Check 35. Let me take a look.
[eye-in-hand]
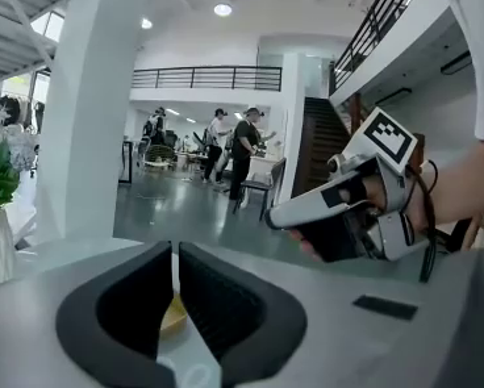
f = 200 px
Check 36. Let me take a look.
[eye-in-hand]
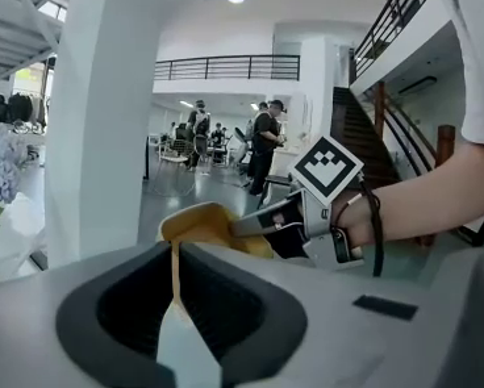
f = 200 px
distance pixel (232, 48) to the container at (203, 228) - 6155 mm
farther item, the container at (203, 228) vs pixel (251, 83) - pixel (251, 83)
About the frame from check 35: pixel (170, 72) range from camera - 5150 mm
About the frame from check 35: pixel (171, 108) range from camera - 5387 mm
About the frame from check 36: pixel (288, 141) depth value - 2974 mm
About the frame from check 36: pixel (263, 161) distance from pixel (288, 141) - 477 mm
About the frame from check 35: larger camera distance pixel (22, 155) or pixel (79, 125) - pixel (79, 125)
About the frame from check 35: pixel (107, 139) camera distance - 566 mm
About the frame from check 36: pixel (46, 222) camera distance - 441 mm
